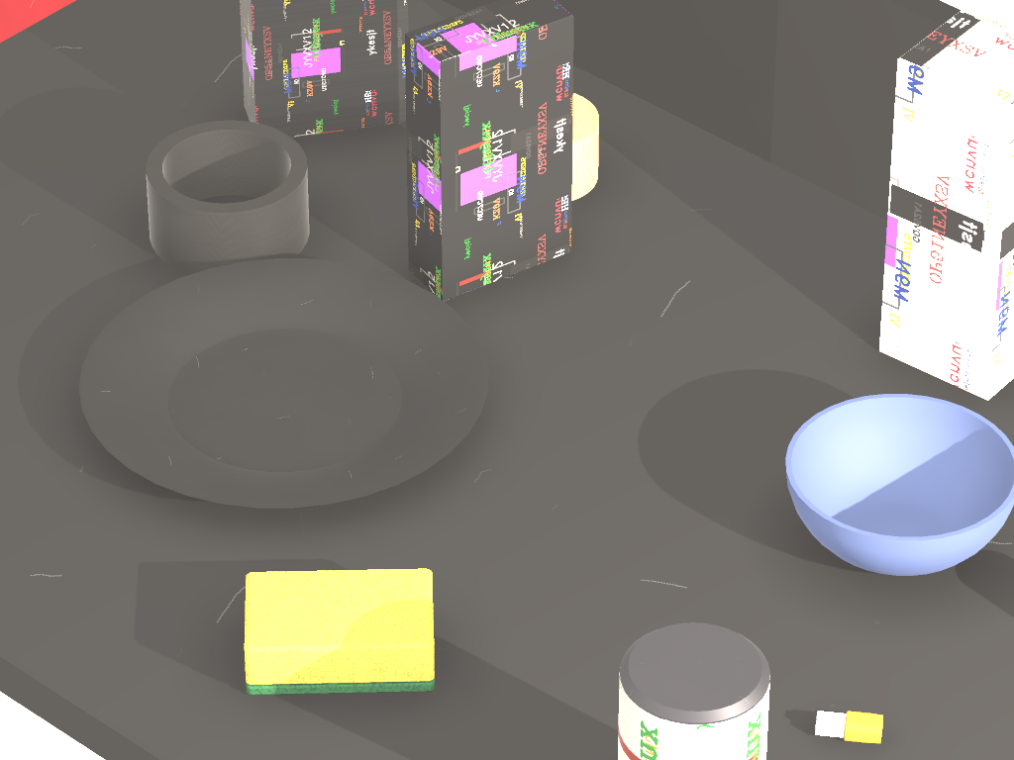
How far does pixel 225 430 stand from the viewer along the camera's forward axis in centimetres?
253.8

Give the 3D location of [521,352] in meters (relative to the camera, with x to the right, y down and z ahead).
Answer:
(0.008, -0.016, 2.602)

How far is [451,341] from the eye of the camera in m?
2.585

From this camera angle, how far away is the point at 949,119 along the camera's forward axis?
8.126 feet

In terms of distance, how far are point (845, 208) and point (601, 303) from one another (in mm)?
176

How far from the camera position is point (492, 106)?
8.461 feet

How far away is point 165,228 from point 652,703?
0.584 metres

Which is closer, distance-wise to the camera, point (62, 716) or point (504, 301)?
point (62, 716)

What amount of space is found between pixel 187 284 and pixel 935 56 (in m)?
0.461

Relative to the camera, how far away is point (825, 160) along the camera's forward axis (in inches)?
109.83

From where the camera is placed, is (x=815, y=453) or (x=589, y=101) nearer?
(x=815, y=453)

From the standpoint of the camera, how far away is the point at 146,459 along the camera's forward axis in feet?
8.203

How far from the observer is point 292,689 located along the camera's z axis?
236.6 cm

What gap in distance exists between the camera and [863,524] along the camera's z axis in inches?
97.36

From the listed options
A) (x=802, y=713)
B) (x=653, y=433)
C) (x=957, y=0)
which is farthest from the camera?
(x=957, y=0)

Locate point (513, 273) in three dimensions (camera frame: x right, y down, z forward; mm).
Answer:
(4, -63, 2661)

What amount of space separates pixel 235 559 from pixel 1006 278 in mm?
458
